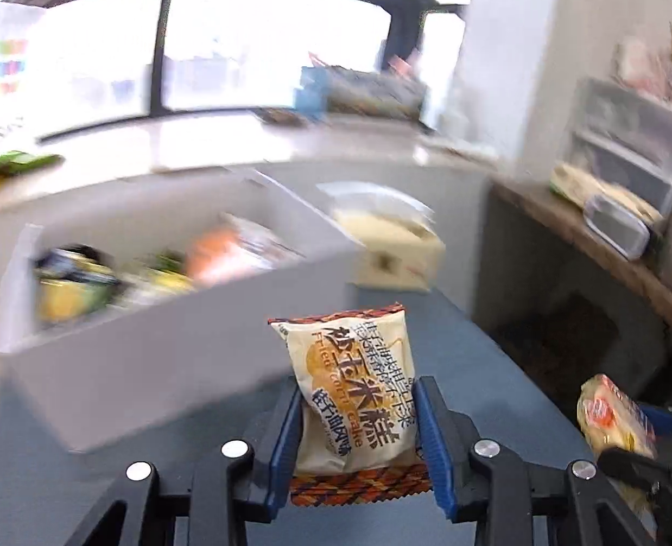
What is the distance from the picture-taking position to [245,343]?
251mm

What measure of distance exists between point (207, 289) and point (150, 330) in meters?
0.047

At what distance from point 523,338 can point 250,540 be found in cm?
128.2

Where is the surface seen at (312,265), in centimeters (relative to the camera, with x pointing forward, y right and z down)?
(25.4, -1.8, -0.6)

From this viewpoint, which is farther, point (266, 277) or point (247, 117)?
point (247, 117)

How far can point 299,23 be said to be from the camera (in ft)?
2.592

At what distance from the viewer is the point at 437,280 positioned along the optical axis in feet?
2.471

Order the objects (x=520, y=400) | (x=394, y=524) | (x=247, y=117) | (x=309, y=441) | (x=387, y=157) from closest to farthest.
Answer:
(x=309, y=441) → (x=394, y=524) → (x=520, y=400) → (x=387, y=157) → (x=247, y=117)

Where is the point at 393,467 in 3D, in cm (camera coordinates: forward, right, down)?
(10.0, 1.9, 6.7)

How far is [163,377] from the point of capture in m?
0.215

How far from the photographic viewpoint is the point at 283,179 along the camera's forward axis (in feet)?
1.512

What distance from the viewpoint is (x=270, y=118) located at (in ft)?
2.264

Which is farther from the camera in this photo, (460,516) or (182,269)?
(182,269)

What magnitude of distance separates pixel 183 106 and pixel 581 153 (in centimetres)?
108.6

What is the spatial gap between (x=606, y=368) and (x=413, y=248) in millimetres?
1137

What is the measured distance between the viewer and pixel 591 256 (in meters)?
0.448

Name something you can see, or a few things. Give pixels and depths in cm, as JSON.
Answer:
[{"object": "fried corn cake packet", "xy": [354, 390], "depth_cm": 11.8}, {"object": "white box", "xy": [151, 357], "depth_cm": 20.0}]

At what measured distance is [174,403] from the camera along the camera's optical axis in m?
0.235
